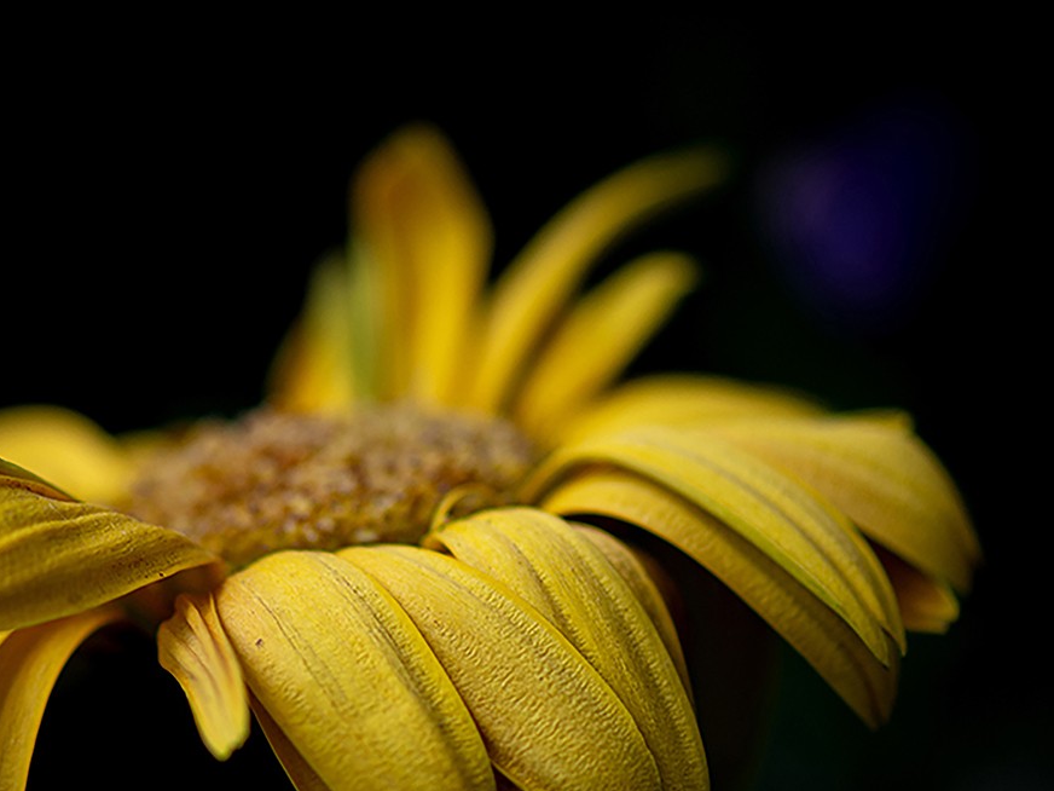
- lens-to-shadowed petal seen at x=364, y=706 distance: 9.5 centimetres.
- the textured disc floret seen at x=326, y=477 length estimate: 2.4 centimetres.
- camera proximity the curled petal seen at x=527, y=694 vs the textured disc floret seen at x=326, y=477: The curled petal.
